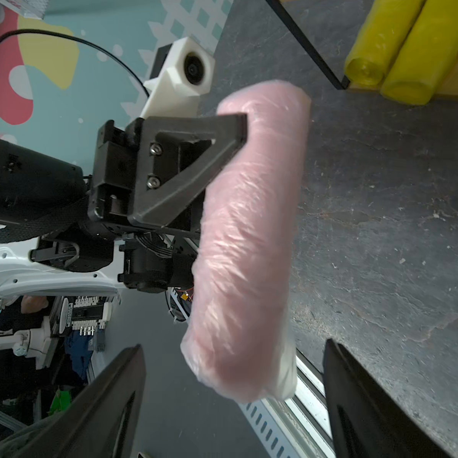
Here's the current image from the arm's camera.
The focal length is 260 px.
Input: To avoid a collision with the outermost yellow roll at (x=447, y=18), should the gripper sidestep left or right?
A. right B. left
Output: B
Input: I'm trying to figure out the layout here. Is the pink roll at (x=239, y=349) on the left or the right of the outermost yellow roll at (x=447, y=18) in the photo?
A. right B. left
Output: B
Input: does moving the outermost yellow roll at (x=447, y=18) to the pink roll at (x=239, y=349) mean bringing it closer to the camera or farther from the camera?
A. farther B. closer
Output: B
